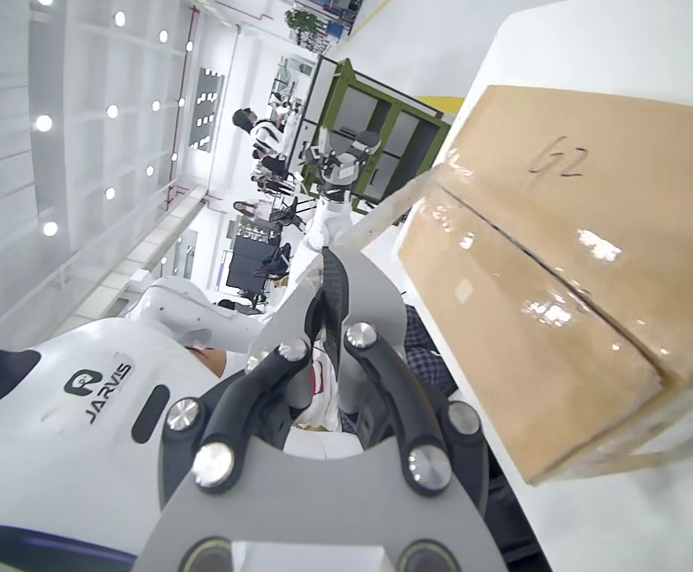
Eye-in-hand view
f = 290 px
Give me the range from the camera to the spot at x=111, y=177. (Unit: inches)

Around 173.2 in.

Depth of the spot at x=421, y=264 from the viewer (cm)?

Around 37.0 cm.

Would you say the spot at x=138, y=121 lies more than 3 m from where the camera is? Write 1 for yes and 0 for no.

1

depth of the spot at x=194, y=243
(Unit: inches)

Around 225.9 in.

